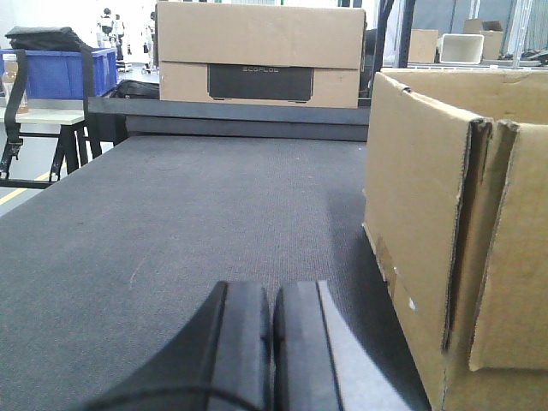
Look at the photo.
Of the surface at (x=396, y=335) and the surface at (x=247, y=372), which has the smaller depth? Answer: It looks like the surface at (x=247, y=372) is nearer.
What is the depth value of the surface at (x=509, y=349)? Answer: 23.4 centimeters.
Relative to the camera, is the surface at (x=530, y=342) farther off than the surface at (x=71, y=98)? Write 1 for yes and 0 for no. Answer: 0
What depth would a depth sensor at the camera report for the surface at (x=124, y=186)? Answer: 65.9 centimeters or so.
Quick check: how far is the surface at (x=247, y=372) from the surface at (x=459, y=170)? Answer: Around 18.5 centimeters, point to point.
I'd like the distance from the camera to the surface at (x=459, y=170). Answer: Around 21.9 centimeters.
